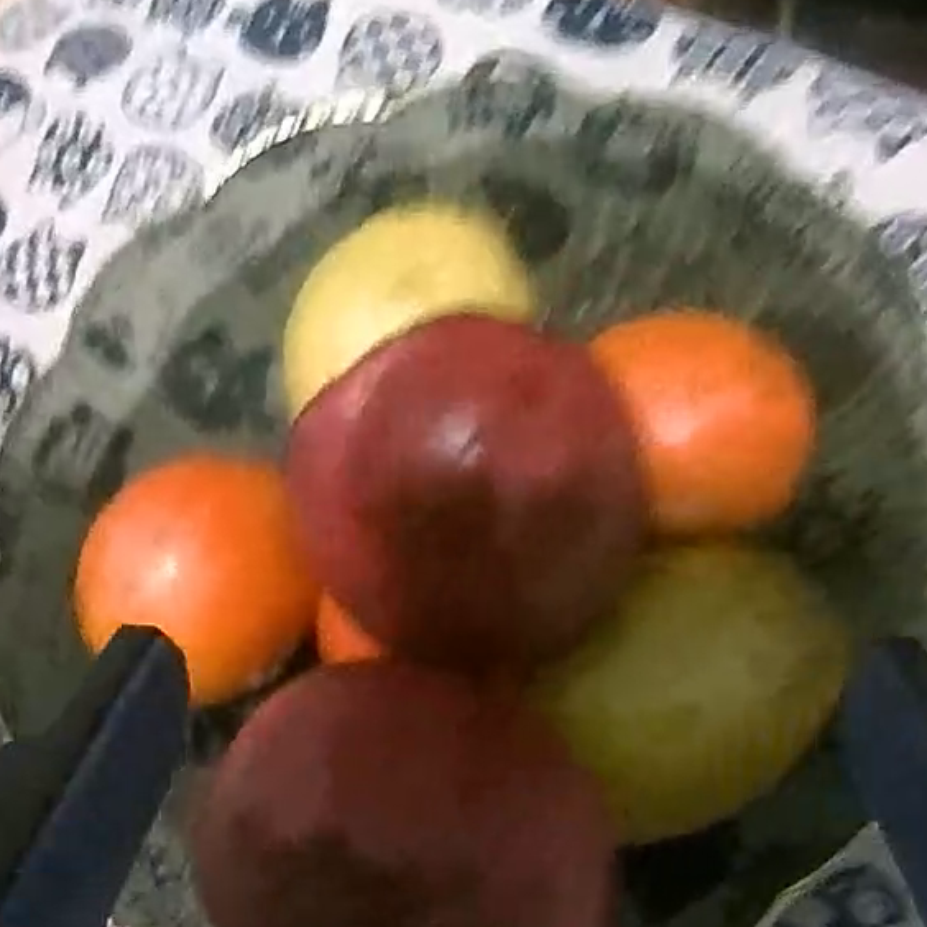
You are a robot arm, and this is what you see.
**Question:** Is the red apple at x=467, y=498 nearer to the camera than the yellow apple at x=401, y=285, or the other way round?
**Answer:** The red apple.

**Question:** What is the distance between the camera and the yellow-green pear, in cm? Round it. Don't use digits.
**Answer:** Eighteen centimetres.

**Question:** How far is the yellow-green pear at x=697, y=687 away from the red apple at x=467, y=498, in cm? Round it. Don't use digits.
**Answer:** Six centimetres.

**Question:** Let's figure out how wide the red apple at x=467, y=498 is. Report lengths in cm. Round it. Don't use digits.
**Answer:** Six centimetres.

